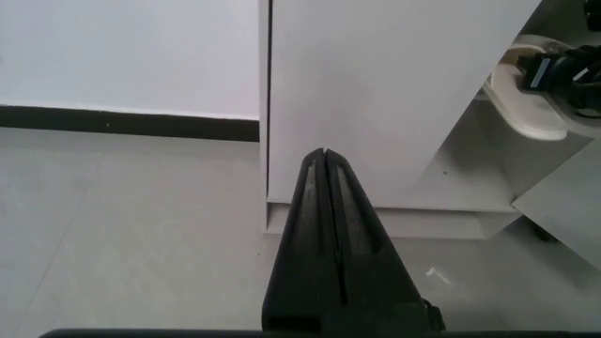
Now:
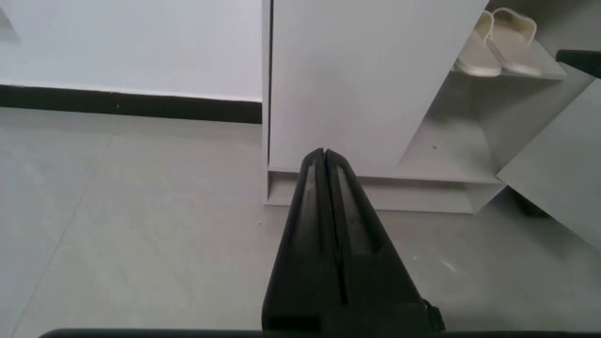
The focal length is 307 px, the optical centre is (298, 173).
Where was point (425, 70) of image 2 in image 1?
[442, 104]
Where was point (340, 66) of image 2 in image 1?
[346, 100]
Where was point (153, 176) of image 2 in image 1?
[145, 201]
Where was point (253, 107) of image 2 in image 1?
[250, 125]
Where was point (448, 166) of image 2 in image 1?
[460, 195]
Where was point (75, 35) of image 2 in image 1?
[60, 52]
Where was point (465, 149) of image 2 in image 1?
[478, 175]
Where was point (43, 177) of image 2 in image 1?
[27, 204]
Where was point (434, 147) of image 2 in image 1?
[445, 173]
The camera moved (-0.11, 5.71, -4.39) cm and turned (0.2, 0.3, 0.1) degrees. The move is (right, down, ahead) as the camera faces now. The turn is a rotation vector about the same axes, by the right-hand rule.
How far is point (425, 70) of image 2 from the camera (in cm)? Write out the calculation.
Same point in image 1: (442, 104)
Lens distortion: small
Without the rotation = (442, 104) rotated by (-0.2, -0.3, -0.1) degrees = (440, 105)
Shift in y = 105 - 70 = 35 px
Pixels from centre = 105 - 173 = -68 px
Depth = (focal length × move down - pixels from centre × move ahead) / shift = (307 × 5.71 - (-68) × (-4.39)) / 35 = (1752.97 - 298.52) / 35 = 1454.45 / 35 = 41.6 cm
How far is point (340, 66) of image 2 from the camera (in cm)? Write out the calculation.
Same point in image 1: (346, 100)
Lens distortion: small
Without the rotation = (346, 100) rotated by (-0.2, -0.3, -0.1) degrees = (344, 101)
Shift in y = 101 - 66 = 35 px
Pixels from centre = 101 - 173 = -72 px
Depth = (focal length × move down - pixels from centre × move ahead) / shift = (307 × 5.71 - (-72) × (-4.39)) / 35 = (1752.97 - 316.08) / 35 = 1436.89 / 35 = 41.1 cm
